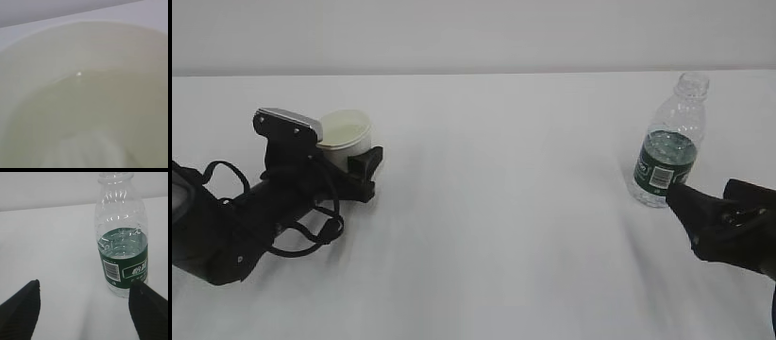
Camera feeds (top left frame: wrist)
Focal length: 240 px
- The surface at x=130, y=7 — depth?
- 30.7 cm.
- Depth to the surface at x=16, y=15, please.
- 28.7 cm.
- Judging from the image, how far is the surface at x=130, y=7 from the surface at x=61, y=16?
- 8.9 cm.
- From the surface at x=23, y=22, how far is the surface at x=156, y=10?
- 16.7 cm.
